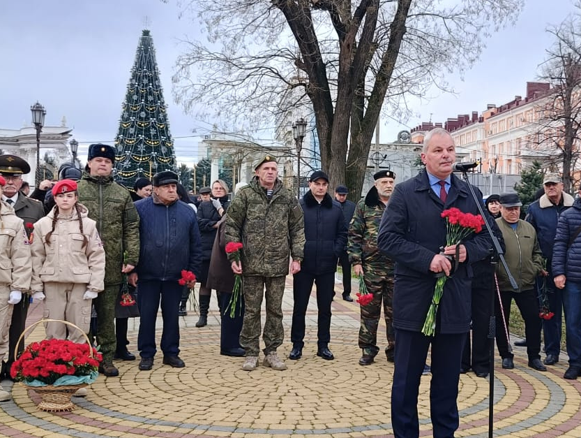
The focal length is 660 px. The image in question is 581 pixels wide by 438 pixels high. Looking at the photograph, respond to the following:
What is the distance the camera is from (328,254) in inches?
312

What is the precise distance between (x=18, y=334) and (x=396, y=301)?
4.25 meters

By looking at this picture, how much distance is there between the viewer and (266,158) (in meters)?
7.35

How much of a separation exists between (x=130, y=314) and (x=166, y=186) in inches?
58.1

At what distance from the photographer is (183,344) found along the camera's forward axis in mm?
8864

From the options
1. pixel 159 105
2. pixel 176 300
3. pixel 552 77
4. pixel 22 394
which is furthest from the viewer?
pixel 159 105

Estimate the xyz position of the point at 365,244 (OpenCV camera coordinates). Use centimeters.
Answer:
(87, 29, 757)

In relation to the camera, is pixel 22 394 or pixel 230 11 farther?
pixel 230 11

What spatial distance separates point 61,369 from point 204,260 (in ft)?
16.8

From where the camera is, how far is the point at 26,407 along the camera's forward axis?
5.90 meters

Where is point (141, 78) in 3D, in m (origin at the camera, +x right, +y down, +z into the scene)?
(-7.28, -6.88, 33.12)

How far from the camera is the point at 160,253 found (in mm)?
7382

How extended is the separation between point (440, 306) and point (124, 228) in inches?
160

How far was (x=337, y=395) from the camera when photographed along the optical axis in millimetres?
6196

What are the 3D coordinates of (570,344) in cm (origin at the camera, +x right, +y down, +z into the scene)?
(311, 139, 704)

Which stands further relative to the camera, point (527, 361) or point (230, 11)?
point (230, 11)

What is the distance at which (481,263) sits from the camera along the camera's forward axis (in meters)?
4.91

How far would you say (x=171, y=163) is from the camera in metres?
33.4

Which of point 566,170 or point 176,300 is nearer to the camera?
point 176,300

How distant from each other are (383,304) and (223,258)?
2049mm

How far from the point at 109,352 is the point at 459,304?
13.7 feet

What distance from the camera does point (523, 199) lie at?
27788 millimetres

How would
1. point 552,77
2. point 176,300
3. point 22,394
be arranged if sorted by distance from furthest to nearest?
point 552,77, point 176,300, point 22,394
